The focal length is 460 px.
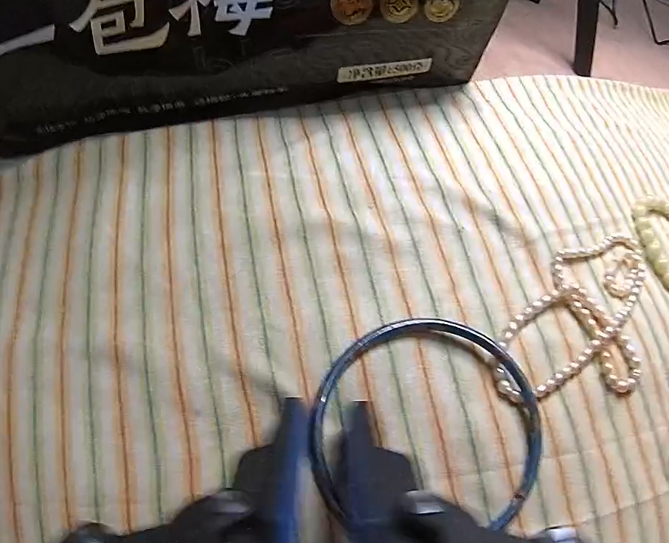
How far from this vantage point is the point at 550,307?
151mm

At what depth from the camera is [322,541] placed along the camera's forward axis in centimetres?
10.5

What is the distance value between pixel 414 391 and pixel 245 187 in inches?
3.60

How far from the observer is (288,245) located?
150 mm

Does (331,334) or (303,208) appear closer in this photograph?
(331,334)

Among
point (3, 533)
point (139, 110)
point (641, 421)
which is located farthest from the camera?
point (139, 110)

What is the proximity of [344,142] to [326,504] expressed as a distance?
0.13 metres

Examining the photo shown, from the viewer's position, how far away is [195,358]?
0.13m

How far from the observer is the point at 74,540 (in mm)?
62

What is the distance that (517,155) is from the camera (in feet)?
0.62

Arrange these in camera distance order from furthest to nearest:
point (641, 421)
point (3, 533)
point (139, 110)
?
point (139, 110), point (641, 421), point (3, 533)

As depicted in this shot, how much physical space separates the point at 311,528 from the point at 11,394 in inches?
3.89

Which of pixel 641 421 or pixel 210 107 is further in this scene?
pixel 210 107

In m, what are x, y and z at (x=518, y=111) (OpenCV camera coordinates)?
(0.093, -0.082, 0.207)

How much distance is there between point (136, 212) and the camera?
0.491 ft

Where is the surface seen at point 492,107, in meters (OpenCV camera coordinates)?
(0.078, -0.082, 0.207)

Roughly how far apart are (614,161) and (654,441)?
0.466ft

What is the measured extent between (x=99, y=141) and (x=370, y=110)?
0.12m

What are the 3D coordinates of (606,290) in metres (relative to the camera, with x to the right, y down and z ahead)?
(0.108, 0.006, 0.158)

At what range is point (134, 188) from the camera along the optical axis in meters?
0.15

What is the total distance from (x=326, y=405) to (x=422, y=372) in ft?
0.10

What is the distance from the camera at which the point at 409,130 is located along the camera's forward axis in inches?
7.41
